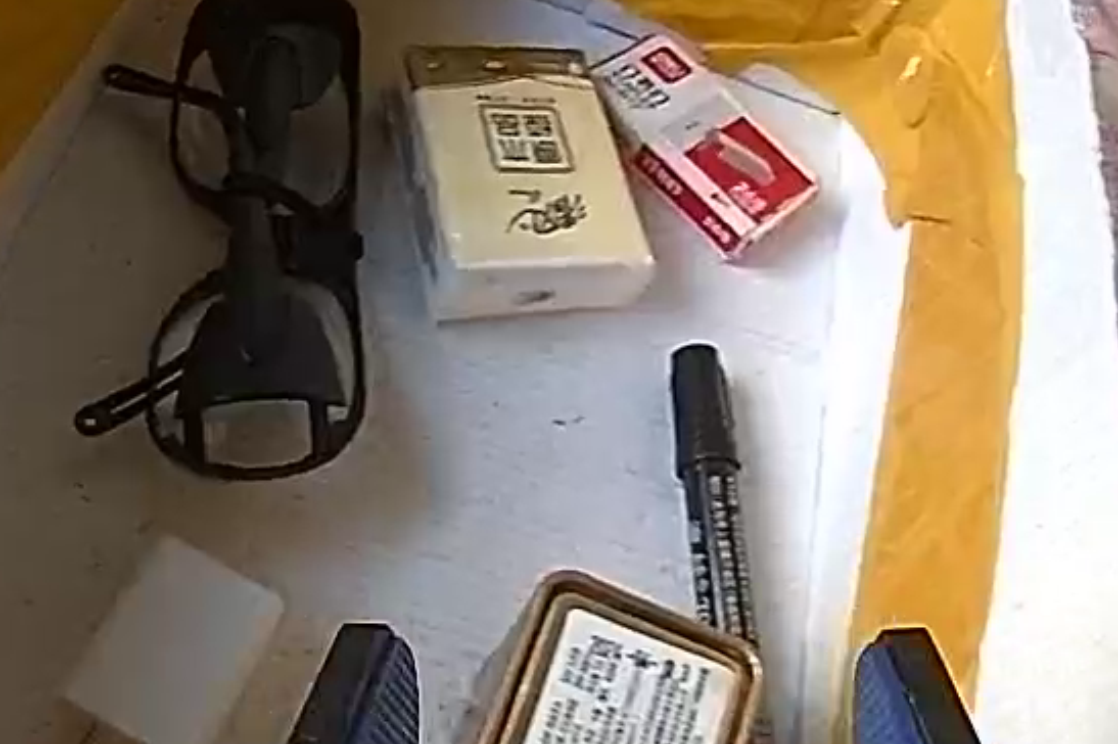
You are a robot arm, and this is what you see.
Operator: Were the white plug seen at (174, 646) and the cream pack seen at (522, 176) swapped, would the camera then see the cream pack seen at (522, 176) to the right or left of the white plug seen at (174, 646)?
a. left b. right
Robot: a
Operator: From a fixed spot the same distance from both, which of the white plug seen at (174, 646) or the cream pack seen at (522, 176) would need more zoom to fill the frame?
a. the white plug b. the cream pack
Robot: a
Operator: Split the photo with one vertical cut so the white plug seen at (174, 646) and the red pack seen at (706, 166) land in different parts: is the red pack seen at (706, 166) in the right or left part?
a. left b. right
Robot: b
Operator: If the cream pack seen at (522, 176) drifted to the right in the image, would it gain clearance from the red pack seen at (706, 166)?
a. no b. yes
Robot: a
